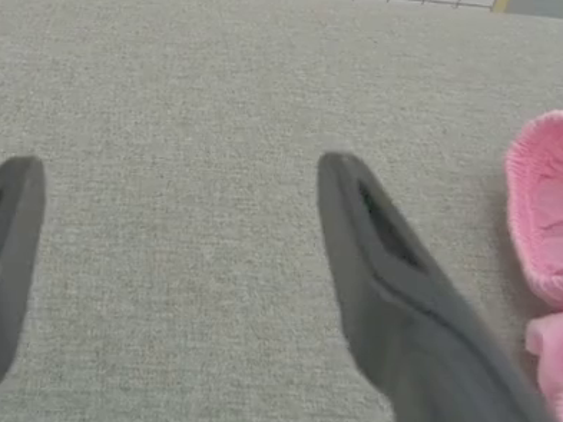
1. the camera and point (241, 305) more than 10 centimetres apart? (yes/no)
Yes
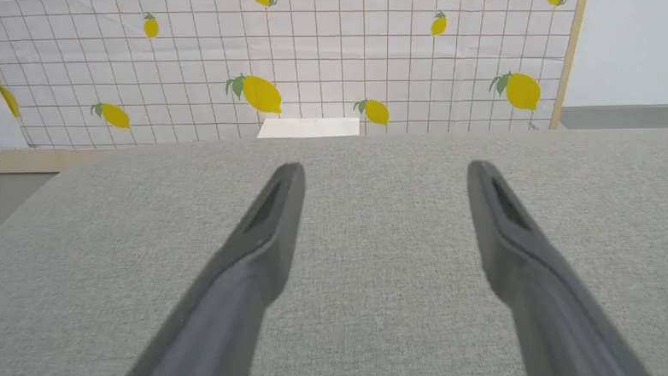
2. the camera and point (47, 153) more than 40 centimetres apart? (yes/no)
Yes
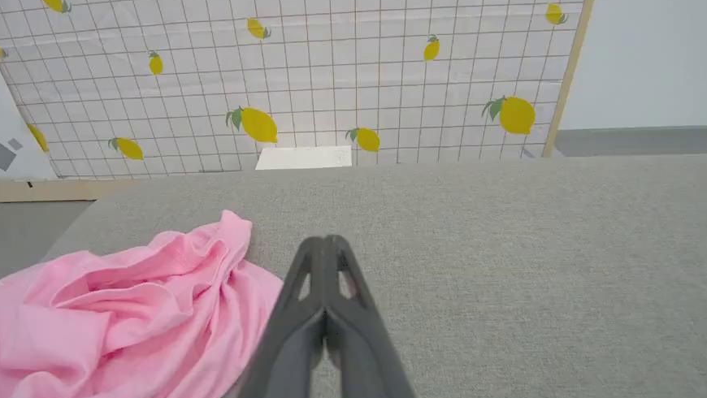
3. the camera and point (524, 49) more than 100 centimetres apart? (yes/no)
No
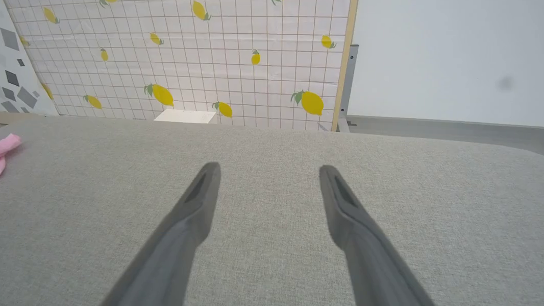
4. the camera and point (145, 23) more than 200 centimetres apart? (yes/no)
No
